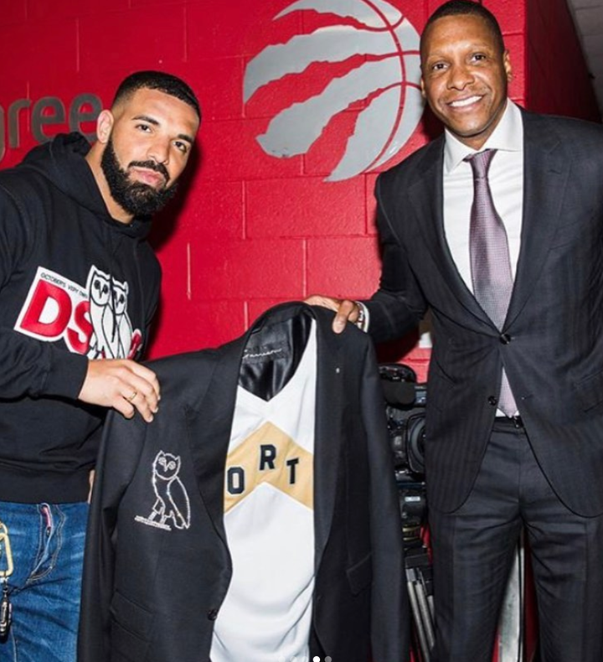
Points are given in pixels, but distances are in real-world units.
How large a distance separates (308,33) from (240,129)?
0.39 meters

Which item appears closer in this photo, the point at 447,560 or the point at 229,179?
the point at 447,560

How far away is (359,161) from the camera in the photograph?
282 cm

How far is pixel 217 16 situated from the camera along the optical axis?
2961 millimetres

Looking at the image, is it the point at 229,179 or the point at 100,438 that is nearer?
the point at 100,438

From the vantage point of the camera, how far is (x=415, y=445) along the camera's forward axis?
212cm

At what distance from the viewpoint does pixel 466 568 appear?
2006 millimetres

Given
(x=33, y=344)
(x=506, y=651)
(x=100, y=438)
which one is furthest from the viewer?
(x=506, y=651)

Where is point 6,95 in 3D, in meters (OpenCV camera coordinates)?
(-1.12, -0.89, 3.19)

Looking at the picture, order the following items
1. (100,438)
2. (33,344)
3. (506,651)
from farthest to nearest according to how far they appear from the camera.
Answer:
(506,651) > (100,438) > (33,344)

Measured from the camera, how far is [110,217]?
202cm

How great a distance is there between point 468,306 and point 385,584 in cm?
66

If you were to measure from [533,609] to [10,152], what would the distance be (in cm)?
255

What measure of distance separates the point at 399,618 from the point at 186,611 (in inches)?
19.3

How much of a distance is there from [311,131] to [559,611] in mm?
1707

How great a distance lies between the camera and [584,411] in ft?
6.28

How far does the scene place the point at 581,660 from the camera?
1.94 meters

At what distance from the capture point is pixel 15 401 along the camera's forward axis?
5.94ft

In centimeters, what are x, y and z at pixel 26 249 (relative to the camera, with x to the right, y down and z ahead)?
(-58, -17, 179)

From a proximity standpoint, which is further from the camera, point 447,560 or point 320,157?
point 320,157

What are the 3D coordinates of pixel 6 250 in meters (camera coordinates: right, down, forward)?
(-0.60, -0.16, 1.72)

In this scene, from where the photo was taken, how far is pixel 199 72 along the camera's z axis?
2980 mm

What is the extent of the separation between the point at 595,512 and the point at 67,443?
1.19 metres
